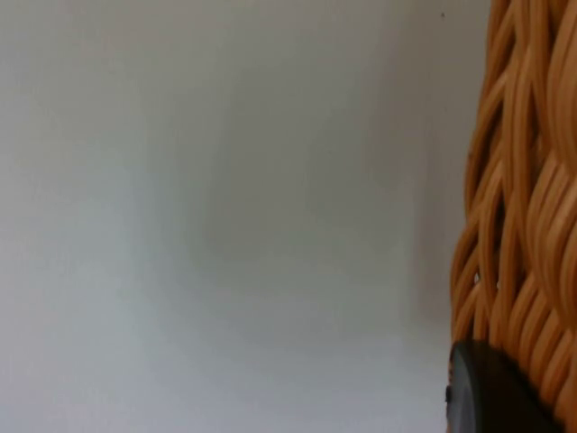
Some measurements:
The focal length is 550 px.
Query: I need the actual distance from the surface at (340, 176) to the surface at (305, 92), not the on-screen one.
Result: Approximately 3.4 cm.
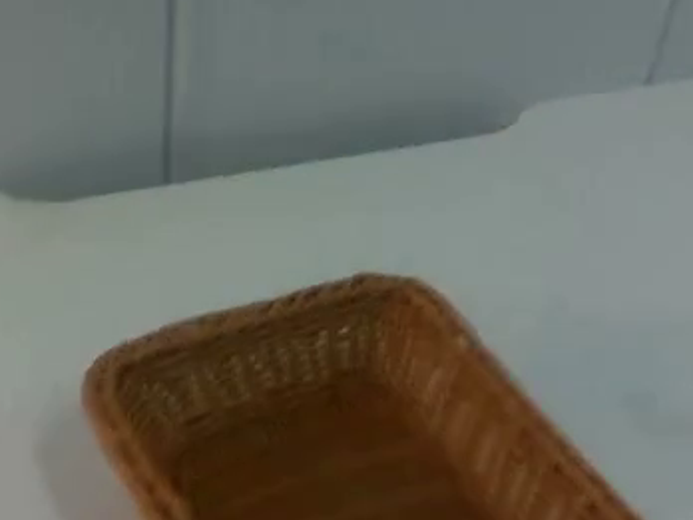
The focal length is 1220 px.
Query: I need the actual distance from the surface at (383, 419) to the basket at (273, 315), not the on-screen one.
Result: Approximately 7.9 cm.
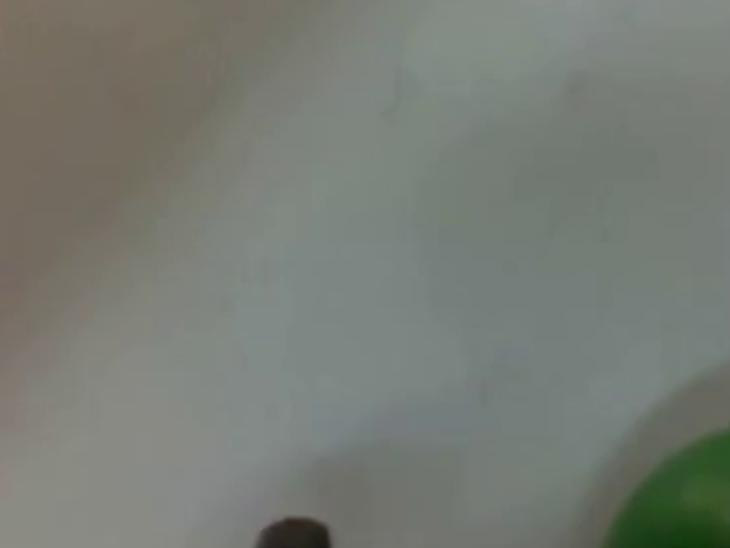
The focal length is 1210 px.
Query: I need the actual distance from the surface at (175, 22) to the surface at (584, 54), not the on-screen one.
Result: Approximately 5.9 cm.
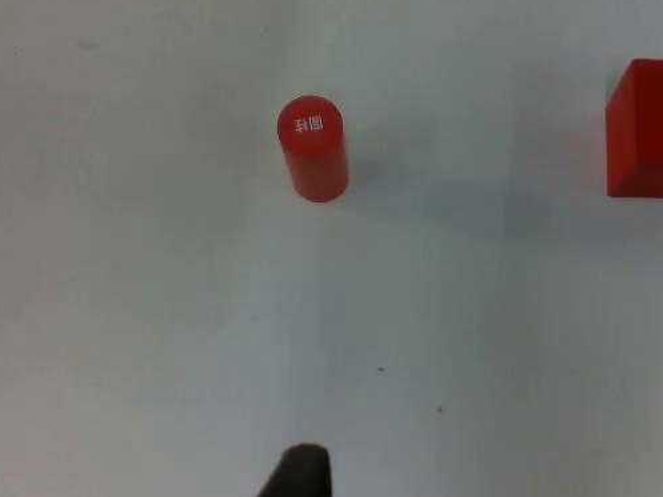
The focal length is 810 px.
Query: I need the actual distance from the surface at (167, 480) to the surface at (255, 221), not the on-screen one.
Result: Approximately 13.2 cm.
